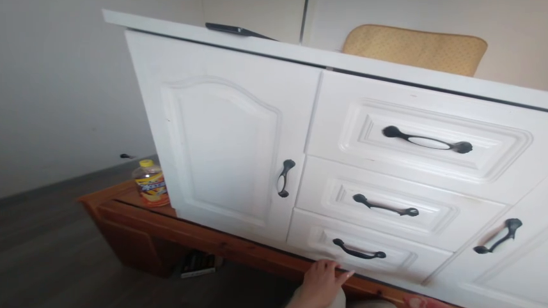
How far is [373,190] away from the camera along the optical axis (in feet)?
1.203

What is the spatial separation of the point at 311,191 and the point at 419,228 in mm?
269

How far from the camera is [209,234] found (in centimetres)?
76.5

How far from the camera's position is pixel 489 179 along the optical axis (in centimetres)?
23.3

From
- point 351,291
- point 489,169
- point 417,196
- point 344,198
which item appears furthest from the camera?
point 351,291

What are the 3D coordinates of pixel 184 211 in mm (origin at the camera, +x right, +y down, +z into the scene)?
(-277, 255, 785)

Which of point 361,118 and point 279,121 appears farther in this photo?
point 279,121

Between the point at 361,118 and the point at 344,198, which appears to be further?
the point at 344,198

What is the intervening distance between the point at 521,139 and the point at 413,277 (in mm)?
538

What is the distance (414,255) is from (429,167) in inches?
13.31

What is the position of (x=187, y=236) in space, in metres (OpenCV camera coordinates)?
(-0.276, 0.375, 0.803)

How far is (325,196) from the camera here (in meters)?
0.444

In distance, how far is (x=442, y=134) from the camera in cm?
24.3

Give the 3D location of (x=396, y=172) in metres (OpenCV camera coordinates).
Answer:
(0.217, 0.046, 0.317)

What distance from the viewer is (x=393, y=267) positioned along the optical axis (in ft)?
1.478

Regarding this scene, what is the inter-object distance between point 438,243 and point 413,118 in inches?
15.33

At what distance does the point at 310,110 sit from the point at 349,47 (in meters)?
1.403

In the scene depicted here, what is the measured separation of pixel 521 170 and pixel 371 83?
0.301 metres

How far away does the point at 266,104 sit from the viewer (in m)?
0.402

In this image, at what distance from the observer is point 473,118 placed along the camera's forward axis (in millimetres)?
212

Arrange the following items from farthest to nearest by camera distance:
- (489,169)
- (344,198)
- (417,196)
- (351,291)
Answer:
(351,291) → (344,198) → (417,196) → (489,169)

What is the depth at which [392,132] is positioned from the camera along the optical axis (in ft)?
0.892

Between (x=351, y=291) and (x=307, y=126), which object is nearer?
(x=307, y=126)
